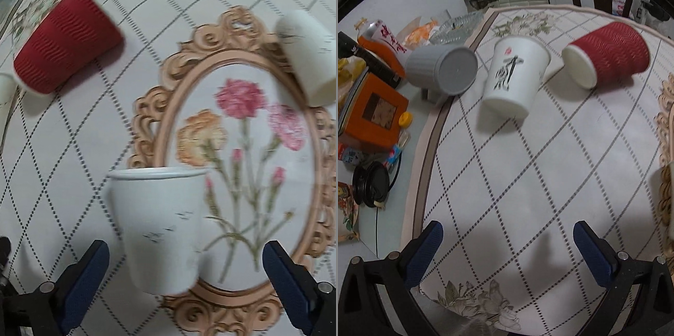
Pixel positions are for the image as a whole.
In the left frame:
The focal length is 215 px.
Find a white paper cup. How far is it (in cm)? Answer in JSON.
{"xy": [161, 226], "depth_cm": 12.6}
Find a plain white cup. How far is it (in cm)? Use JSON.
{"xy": [318, 57], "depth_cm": 13.3}
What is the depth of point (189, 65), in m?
0.194
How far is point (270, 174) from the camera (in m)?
0.190
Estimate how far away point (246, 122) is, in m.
0.191
